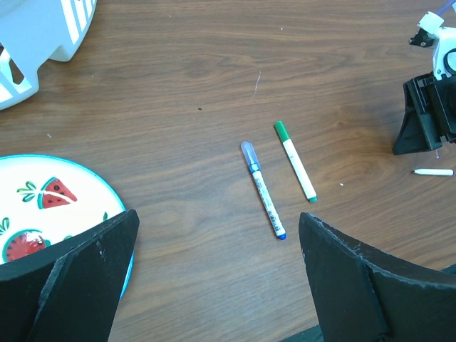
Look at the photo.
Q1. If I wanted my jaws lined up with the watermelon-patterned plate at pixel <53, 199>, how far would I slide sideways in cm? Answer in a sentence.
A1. For the fingers to line up with the watermelon-patterned plate, the hand should shift 18.2 cm to the left.

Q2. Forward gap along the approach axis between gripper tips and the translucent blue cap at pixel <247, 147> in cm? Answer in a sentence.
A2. The remaining forward travel before the fingers are even with the translucent blue cap at pixel <247, 147> is 19.1 cm.

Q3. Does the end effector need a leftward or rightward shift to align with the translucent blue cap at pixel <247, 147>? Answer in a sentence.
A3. With the gripper as reference, the translucent blue cap at pixel <247, 147> sits to the right.

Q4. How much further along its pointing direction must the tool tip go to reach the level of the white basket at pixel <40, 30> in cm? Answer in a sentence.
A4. The white basket lies ahead of the gripper tips, along the gripper axis, by 19.4 cm.

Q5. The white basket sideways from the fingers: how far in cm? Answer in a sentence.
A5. With respect to the gripper tips, the lateral displacement of the white basket is 17.2 cm to the left.

